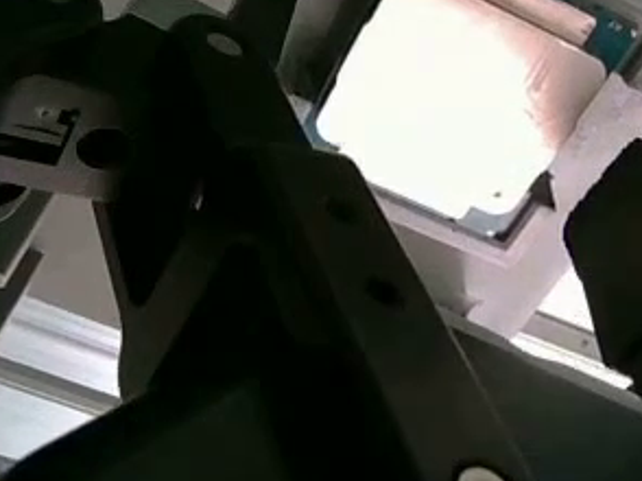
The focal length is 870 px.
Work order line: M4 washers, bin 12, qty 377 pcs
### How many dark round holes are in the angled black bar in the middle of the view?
Two

### Does the camera see the spot at (217, 38) at a greater distance than the spot at (468, 197)?
No

### At what distance from the camera does the spot at (42, 427) appear (millimeters)? Use a full sentence.
The z-distance from the camera to the spot at (42, 427) is 255 mm.

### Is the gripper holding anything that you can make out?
Nothing I can make out

### What's the range from the camera to the spot at pixel (455, 97) (millimeters)? Use a full sentence.
Relative to the camera, the spot at pixel (455, 97) sits at a depth of 154 mm.

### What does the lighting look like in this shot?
Dark foreground, overexposed bright background

### Tell me the distance from the viewpoint to the spot at (612, 134). [millimeters] Use a full sentence.
The photo places the spot at (612, 134) at a depth of 172 mm.

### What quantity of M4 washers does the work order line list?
The work order lists 377 pcs of M4 washers.

